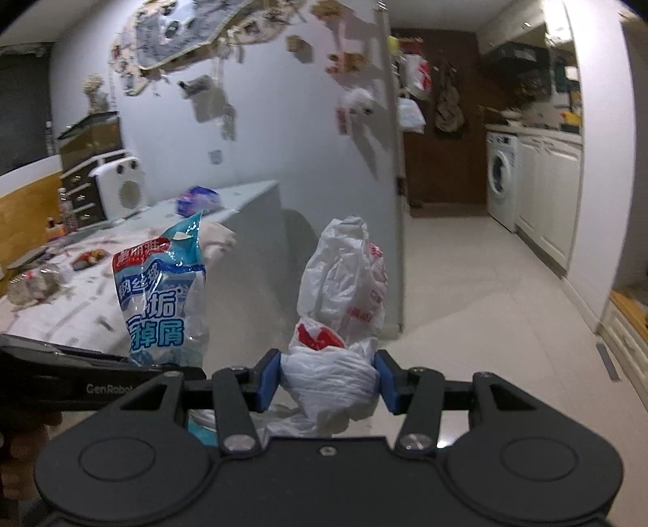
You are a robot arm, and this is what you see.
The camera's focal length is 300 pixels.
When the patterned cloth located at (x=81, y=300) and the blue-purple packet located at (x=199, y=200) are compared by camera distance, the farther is the blue-purple packet.
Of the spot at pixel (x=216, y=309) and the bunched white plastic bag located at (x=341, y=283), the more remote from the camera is the spot at pixel (x=216, y=309).
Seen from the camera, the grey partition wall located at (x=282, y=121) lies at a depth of 95.9 centimetres.
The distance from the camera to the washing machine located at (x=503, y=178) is 217.8 centimetres.
